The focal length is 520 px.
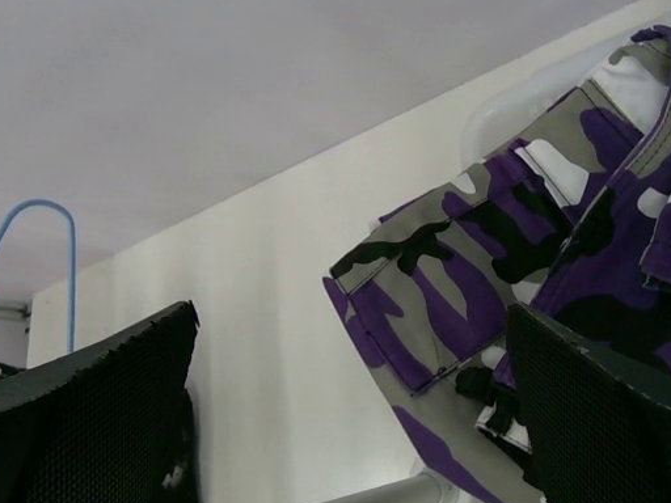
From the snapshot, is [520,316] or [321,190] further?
[321,190]

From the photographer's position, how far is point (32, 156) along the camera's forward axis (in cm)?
55.1

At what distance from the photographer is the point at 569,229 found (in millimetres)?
310

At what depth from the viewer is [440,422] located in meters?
0.27

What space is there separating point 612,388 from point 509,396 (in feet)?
0.57

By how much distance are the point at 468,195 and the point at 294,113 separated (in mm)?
255

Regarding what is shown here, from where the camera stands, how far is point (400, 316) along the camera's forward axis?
0.996 ft

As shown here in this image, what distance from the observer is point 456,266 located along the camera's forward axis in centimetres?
30.7

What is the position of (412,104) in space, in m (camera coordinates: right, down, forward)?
(0.080, -0.153, 0.525)

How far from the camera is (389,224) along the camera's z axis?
0.32m

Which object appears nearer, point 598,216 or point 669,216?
point 669,216

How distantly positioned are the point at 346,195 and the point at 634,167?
32.9cm

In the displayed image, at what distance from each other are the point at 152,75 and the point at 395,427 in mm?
380

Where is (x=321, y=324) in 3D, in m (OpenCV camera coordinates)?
(-0.014, 0.076, 0.544)

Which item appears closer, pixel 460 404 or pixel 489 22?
pixel 460 404

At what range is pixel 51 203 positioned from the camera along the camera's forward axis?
0.63 m

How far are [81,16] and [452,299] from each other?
0.34 m

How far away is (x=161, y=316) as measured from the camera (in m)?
0.13

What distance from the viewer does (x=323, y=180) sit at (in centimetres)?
58.6

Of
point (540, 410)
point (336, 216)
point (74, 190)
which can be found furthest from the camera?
point (74, 190)

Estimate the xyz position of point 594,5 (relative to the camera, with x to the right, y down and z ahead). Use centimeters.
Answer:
(21.8, -20.7, 41.5)

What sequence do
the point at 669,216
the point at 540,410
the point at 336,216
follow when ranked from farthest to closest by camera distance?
the point at 336,216 → the point at 669,216 → the point at 540,410

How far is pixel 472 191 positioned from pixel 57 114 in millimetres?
397
